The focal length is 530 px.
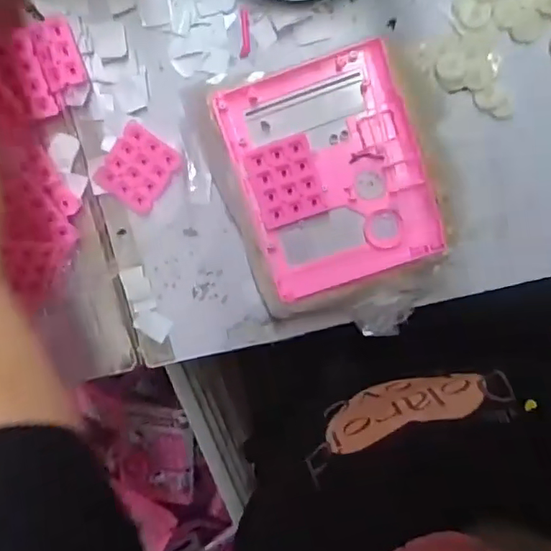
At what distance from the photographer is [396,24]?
15.82 inches

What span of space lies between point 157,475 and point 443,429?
71.0cm

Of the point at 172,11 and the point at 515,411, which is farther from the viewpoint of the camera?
the point at 172,11

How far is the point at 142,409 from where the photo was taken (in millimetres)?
912

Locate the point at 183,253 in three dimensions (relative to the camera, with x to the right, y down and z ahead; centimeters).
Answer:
(-7.7, -1.9, 45.2)

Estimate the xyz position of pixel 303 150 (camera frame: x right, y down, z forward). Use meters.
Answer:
(0.021, -0.093, 0.391)

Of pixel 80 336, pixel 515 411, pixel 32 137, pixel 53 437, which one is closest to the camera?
pixel 53 437

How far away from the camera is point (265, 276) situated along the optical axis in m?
0.411

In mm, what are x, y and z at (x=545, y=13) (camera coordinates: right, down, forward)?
(205, -199, 384)

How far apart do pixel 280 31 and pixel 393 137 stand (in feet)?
0.408

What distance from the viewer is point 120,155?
42.8 centimetres

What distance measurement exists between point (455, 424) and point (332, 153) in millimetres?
209

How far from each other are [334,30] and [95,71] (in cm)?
19.2

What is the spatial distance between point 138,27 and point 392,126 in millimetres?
215

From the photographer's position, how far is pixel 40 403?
258 millimetres

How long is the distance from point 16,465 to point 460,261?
0.333m

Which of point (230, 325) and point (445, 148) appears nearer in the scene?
point (445, 148)

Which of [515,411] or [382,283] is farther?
[382,283]

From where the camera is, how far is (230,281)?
1.492 ft

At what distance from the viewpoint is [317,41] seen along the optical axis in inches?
16.01

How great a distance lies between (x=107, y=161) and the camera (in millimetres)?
429

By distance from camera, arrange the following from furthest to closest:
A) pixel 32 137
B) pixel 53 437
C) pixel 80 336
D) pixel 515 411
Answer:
1. pixel 80 336
2. pixel 32 137
3. pixel 515 411
4. pixel 53 437

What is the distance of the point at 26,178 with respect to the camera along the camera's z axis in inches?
15.67
